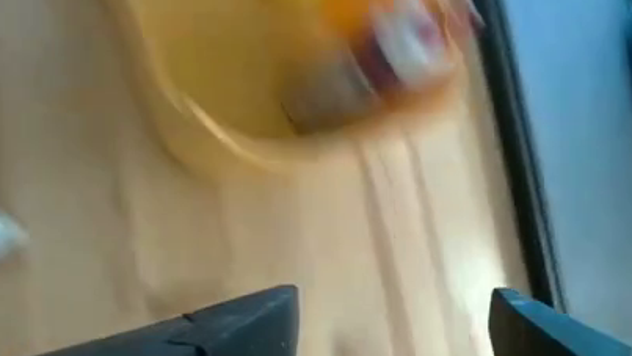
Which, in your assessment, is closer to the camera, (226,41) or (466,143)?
(226,41)

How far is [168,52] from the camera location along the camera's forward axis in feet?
0.86

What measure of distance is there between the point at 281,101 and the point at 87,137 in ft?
0.34

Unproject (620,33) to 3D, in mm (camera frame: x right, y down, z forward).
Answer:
(1500, -711, 2444)

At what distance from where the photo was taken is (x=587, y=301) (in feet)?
6.02

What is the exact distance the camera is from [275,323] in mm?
87

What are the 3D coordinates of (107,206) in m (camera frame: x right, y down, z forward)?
(-0.092, 0.013, 0.231)

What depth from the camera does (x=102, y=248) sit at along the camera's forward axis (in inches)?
8.87

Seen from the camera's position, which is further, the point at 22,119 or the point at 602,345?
the point at 22,119

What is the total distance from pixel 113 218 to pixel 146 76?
0.234 feet

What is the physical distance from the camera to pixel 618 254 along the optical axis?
79.64 inches

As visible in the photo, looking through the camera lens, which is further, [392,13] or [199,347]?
[392,13]

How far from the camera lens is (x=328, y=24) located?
31.3 centimetres

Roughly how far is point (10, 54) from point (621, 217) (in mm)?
2376

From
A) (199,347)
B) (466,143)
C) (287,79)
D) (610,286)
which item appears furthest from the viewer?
(610,286)

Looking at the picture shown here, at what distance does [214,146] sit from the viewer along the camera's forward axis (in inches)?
8.53

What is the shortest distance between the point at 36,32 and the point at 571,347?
0.797ft

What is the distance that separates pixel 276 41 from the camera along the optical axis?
29.7 cm

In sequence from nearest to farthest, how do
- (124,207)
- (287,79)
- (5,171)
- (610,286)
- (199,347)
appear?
1. (199,347)
2. (5,171)
3. (124,207)
4. (287,79)
5. (610,286)

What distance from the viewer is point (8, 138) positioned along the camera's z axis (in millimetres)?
217

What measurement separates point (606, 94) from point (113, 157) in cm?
248.2

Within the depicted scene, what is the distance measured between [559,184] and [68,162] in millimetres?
1978

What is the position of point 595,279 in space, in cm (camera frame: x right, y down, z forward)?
(110.1, 40.0, 189.0)
